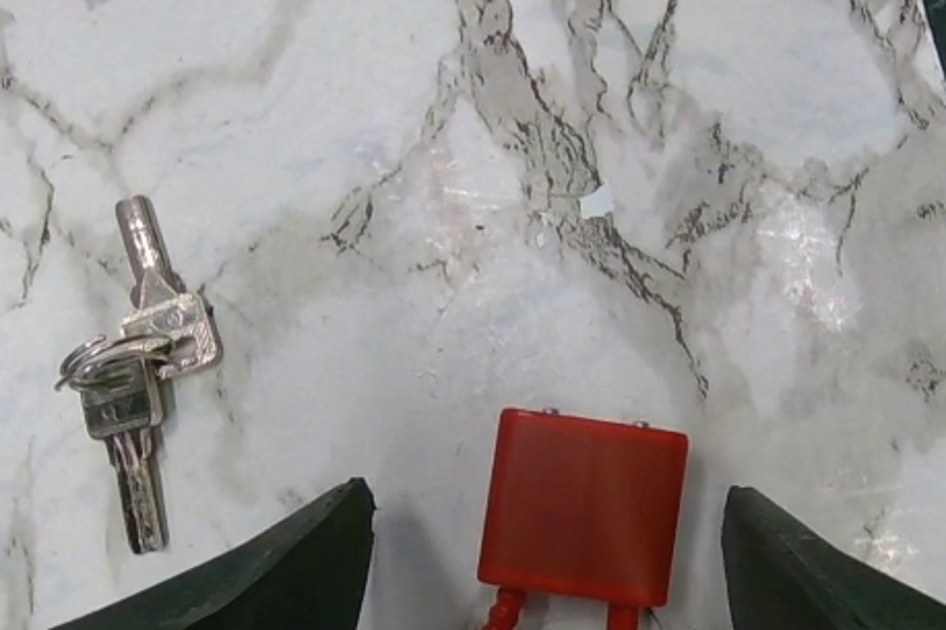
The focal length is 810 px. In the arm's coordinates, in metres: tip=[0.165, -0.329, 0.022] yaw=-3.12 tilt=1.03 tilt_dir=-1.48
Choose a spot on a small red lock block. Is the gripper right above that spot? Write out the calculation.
Small red lock block: pixel (583, 490)
Where the gripper would land: (547, 510)
Offset right in the image ≈ 0.007 m
Offset up in the image ≈ 0.003 m
Image right, in the arm's axes = (cos(yaw), sin(yaw)) = (cos(-3.12), sin(-3.12)) = (-1.000, -0.022)
Image up, in the arm's axes = (-sin(yaw), cos(yaw)) = (0.022, -1.000)
Move = offset right × image right + offset up × image up = 0.007 × (-1.000, -0.022) + 0.003 × (0.022, -1.000) = (-0.007, -0.003) m
New position = tip + move = (0.165, -0.329) + (-0.007, -0.003) = (0.158, -0.332) m
Length of the move = √((-0.007)² + (-0.003)²) = 0.008 m
Lined up (within 0.02 m)? 0.008 < 0.02, so yes
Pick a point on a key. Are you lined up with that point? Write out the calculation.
Key: pixel (170, 310)
Where the gripper would land: (547, 510)
Offset right in the image ≈ -0.079 m
Offset up in the image ≈ 0.042 m
Image right, in the arm's axes = (cos(yaw), sin(yaw)) = (cos(-3.12), sin(-3.12)) = (-1.000, -0.022)
Image up, in the arm's axes = (-sin(yaw), cos(yaw)) = (0.022, -1.000)
Move = offset right × image right + offset up × image up = -0.079 × (-1.000, -0.022) + 0.042 × (0.022, -1.000) = (0.080, -0.040) m
New position = tip + move = (0.165, -0.329) + (0.080, -0.040) = (0.245, -0.369) m
Length of the move = √(0.080² + (-0.040)²) = 0.089 m
Lined up (within 0.02 m)? 0.089 ≥ 0.02, so no
